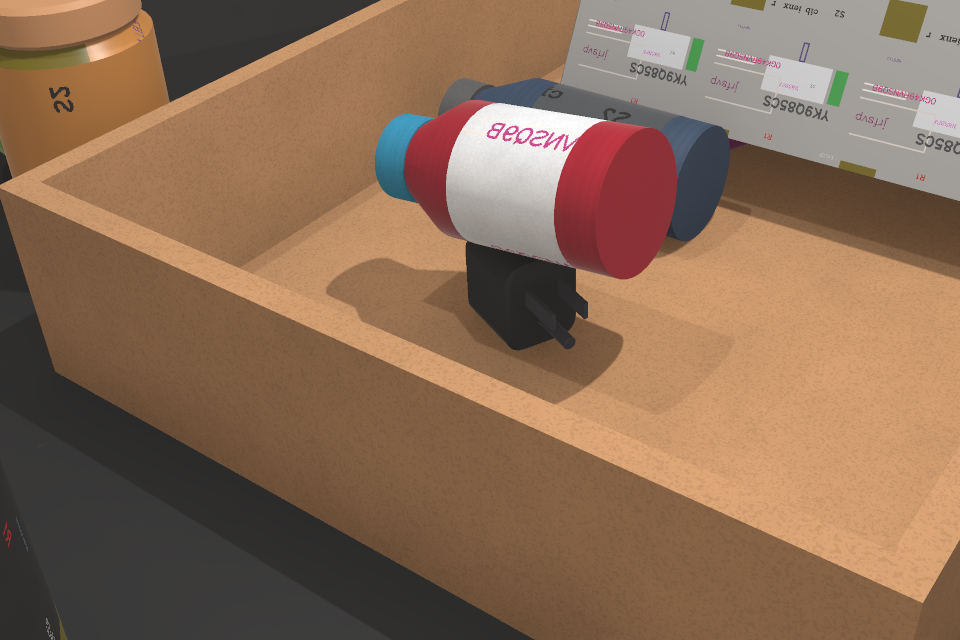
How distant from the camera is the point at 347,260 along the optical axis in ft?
1.55

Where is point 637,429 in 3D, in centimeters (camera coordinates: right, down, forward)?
(5.0, 3.5, 38.3)

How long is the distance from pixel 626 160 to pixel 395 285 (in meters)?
0.13

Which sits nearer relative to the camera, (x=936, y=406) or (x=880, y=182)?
(x=936, y=406)

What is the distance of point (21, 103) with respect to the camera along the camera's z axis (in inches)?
16.42

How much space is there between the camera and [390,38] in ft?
1.64

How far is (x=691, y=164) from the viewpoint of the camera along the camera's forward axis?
17.69 inches

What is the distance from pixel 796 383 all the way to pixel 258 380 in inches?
6.99

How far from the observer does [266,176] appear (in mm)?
467

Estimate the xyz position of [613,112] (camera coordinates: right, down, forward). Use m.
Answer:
(0.052, -0.081, 0.466)

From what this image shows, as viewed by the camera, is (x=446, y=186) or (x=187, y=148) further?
(x=187, y=148)

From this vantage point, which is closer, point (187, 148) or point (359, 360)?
point (359, 360)

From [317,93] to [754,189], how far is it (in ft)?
0.61

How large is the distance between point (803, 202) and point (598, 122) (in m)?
0.16

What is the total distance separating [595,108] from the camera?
470mm

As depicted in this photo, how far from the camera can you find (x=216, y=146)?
17.35 inches

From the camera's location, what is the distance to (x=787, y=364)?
0.41 m

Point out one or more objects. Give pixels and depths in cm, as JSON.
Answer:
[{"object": "plug", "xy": [523, 296], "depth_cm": 40.6}]
